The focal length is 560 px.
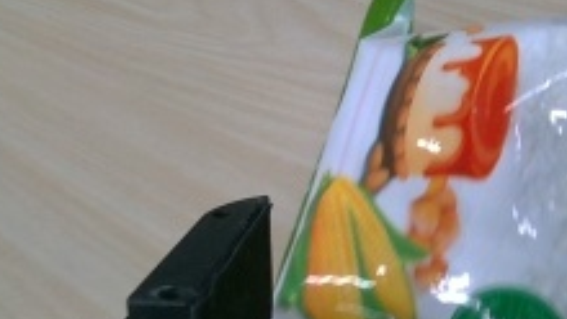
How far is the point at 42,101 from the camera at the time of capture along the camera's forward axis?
0.948 ft

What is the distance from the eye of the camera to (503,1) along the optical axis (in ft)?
0.701

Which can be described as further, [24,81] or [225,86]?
[24,81]

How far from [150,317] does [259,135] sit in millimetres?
161

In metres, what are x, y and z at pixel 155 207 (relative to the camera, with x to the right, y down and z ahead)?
(-0.048, 0.019, 0.228)

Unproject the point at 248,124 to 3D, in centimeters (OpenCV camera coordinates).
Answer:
(-1.3, -1.4, 23.1)

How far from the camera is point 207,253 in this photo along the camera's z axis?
0.080 meters

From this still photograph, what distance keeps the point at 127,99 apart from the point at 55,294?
9.0cm

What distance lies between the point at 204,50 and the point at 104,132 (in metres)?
0.057

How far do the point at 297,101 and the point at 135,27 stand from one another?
0.109m

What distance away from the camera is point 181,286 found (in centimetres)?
7.1

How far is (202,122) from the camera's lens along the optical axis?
0.794ft

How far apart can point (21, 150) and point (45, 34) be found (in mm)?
74

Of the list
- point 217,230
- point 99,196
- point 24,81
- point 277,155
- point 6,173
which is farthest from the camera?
point 24,81

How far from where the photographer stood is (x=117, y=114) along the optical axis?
0.868ft

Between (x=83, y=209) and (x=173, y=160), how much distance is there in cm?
4.2

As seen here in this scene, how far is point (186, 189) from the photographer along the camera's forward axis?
226mm

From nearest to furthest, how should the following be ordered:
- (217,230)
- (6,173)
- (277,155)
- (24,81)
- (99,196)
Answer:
1. (217,230)
2. (277,155)
3. (99,196)
4. (6,173)
5. (24,81)

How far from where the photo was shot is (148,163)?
242 millimetres

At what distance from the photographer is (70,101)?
11.07 inches

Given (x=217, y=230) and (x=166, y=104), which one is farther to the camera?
(x=166, y=104)

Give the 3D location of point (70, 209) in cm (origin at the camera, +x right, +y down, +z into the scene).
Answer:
(-8.5, 2.1, 24.5)
